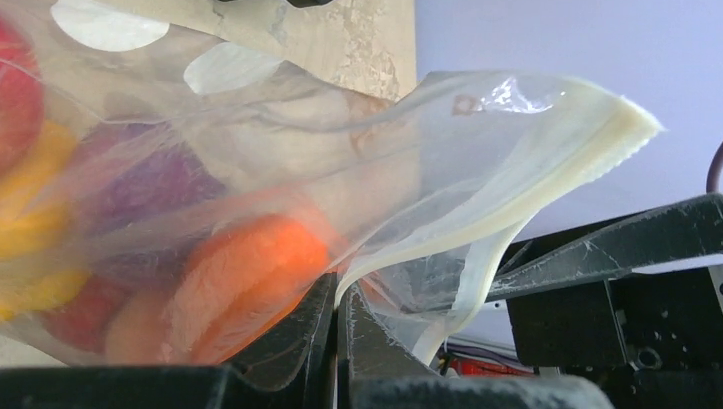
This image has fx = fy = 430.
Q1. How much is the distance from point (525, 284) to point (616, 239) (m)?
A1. 0.039

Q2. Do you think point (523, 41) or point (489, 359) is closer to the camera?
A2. point (523, 41)

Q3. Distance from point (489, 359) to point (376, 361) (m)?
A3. 0.851

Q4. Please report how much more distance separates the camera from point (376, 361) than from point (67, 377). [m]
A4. 0.043

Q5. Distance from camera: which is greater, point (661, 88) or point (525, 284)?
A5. point (661, 88)

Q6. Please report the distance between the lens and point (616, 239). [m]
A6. 0.165

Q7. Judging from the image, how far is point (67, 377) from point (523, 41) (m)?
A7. 0.787

